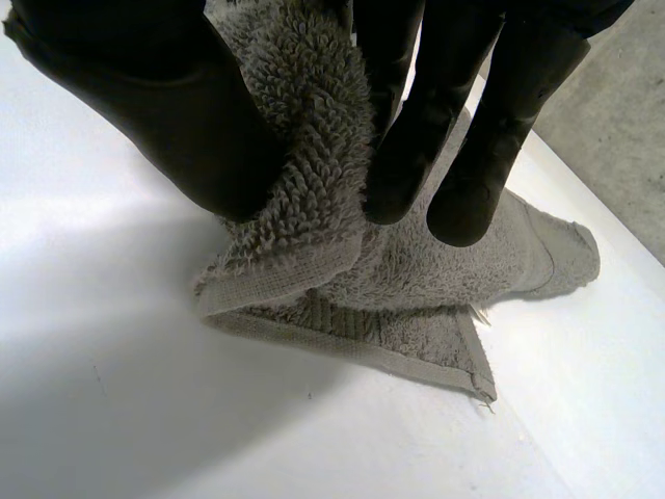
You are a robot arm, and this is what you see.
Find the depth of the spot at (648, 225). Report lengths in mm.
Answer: 580 millimetres.
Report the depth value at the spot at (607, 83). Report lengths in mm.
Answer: 595 millimetres.
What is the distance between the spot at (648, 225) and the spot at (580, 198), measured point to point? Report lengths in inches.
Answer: 4.5 inches.
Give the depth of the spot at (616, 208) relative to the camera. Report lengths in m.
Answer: 0.604 metres.
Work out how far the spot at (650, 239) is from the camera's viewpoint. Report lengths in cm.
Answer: 58.0 centimetres.
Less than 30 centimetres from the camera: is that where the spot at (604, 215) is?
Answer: No.
